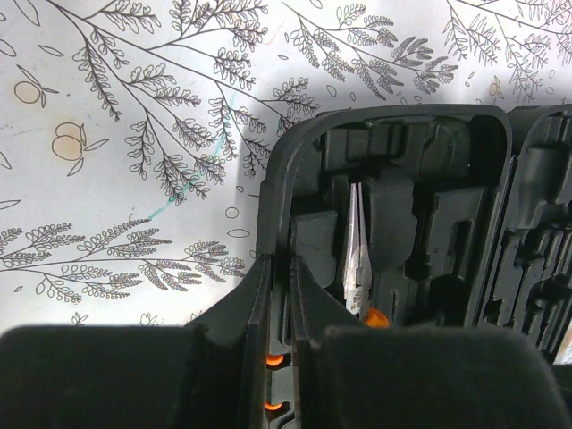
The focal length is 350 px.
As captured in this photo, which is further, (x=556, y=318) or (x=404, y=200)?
(x=556, y=318)

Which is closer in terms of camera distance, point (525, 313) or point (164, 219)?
point (164, 219)

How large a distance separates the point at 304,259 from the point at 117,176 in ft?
0.269

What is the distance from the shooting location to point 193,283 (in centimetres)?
16.3

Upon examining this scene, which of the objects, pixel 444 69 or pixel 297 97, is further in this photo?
pixel 444 69

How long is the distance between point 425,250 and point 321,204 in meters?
0.076

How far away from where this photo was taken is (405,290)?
0.228m

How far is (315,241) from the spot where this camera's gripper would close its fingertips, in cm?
1.9

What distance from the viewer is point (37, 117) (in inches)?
4.57

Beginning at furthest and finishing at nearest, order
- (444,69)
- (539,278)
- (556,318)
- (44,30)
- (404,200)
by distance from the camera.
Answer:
(556,318), (539,278), (444,69), (404,200), (44,30)

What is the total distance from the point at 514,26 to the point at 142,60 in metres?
0.216

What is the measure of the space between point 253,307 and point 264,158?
0.286ft

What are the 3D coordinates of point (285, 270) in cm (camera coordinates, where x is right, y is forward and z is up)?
(-0.1, 14.6, -2.1)

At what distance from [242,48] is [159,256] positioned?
0.308 feet

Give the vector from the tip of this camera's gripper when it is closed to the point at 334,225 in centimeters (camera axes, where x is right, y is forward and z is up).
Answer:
(2.5, 0.8, 1.6)

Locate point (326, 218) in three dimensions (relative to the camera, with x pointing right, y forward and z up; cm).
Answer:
(1.7, 15.3, 0.0)

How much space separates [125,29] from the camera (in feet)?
0.392

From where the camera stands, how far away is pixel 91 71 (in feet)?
0.390

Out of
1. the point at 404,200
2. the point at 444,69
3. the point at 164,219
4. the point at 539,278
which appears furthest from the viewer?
the point at 539,278

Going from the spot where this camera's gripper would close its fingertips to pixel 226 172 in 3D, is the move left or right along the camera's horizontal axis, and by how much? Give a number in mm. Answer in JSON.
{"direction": "left", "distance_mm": 23}

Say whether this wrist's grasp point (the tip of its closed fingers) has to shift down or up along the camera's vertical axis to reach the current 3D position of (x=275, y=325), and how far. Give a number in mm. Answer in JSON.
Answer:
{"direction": "down", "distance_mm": 29}

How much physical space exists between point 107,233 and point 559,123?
10.66 inches

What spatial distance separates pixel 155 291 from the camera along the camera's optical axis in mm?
156

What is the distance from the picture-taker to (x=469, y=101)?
0.210 meters

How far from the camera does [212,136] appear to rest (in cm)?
14.6

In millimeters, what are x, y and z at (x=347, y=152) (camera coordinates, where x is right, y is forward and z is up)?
(29, 171, 33)

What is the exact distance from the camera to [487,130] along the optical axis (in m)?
0.193
